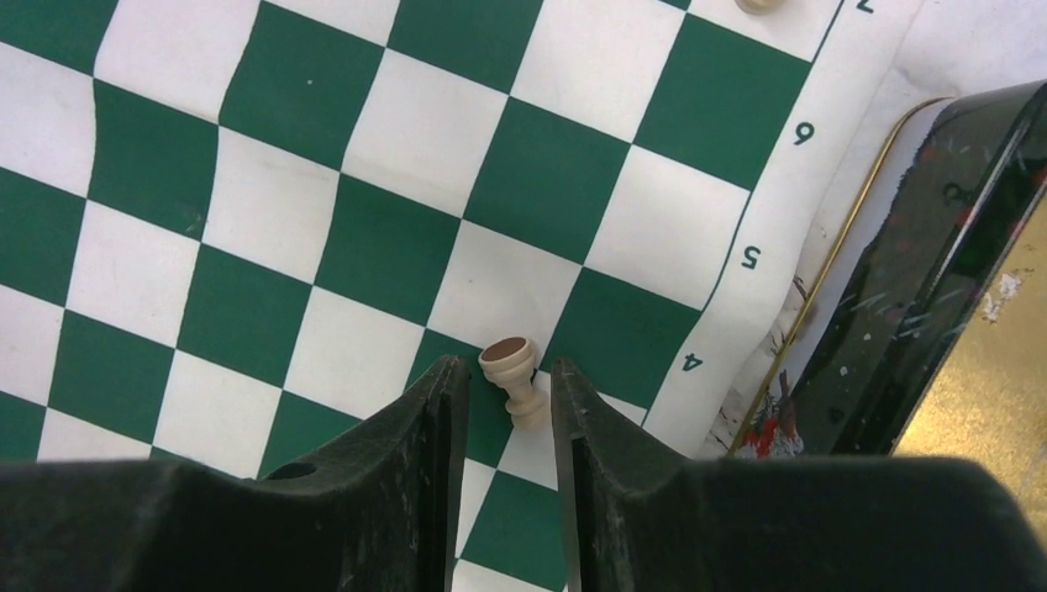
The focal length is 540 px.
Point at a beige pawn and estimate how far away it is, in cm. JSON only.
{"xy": [506, 358], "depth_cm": 15.7}
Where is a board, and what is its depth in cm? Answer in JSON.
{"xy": [332, 190], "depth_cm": 15.7}
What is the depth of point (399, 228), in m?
0.159
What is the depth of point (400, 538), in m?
0.071
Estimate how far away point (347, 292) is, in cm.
16.4
